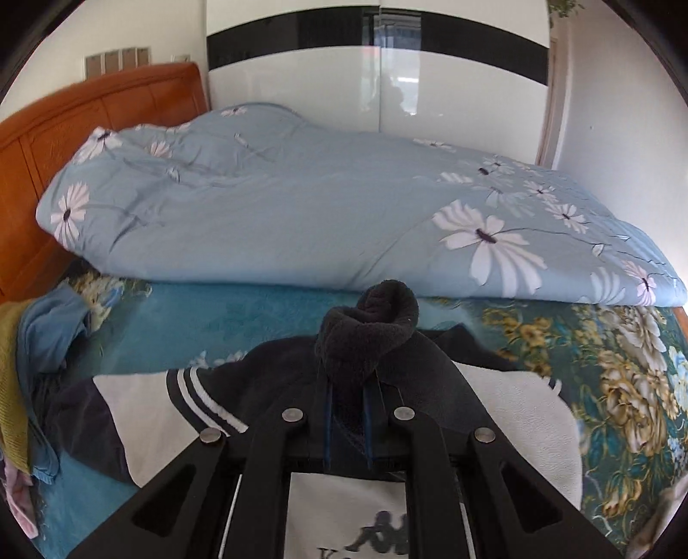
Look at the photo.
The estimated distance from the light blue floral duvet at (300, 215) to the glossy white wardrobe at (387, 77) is 127.2 cm.
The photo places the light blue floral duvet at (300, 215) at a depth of 43.4 cm.
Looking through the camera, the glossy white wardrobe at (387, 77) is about 106.6 cm away.
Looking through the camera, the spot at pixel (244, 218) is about 43.7 cm away.
